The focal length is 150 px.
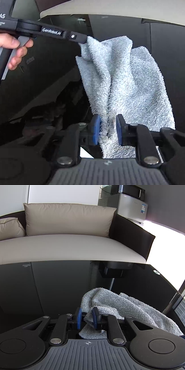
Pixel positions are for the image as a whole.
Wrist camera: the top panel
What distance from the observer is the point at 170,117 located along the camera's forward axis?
0.162m

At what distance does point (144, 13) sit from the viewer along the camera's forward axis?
22.77 inches

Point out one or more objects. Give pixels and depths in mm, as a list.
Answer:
- grey terry towel [125, 81]: 216 mm

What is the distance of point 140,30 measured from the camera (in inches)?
15.06

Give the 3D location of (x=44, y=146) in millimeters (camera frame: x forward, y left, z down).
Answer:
(70, 25, 28)

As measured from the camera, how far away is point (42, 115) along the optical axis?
25.0cm

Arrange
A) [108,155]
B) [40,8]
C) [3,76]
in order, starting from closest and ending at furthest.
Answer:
[108,155]
[3,76]
[40,8]

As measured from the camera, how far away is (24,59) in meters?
0.456

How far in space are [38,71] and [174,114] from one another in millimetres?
327

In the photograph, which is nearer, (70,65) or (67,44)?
(70,65)

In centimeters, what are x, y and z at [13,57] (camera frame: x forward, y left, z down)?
(23.6, 14.8, -6.2)

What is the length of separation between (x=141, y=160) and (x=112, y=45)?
10.55 inches

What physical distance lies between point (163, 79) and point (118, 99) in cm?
8.2

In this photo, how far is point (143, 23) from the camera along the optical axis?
0.416 m

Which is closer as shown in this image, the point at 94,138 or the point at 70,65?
the point at 94,138

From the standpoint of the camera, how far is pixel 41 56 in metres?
0.424

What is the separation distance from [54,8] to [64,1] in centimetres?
37.0

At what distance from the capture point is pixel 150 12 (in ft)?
1.851
